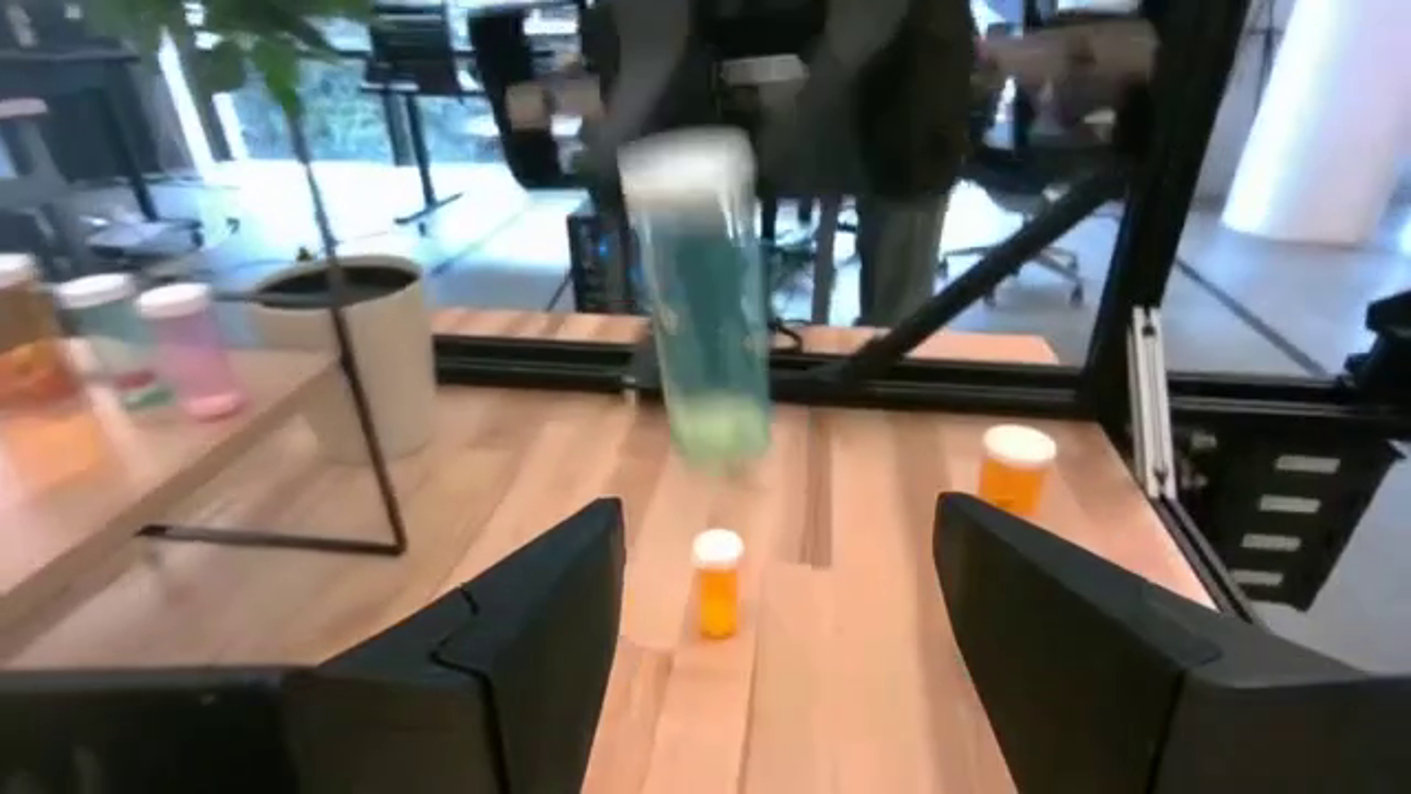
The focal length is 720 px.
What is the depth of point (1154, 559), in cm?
46.7
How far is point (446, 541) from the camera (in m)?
0.492
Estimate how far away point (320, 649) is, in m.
0.407
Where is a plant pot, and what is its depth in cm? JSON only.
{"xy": [384, 309], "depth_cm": 52.2}
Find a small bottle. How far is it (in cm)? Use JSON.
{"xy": [173, 307], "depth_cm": 32.3}
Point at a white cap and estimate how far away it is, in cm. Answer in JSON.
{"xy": [1021, 444], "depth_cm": 47.2}
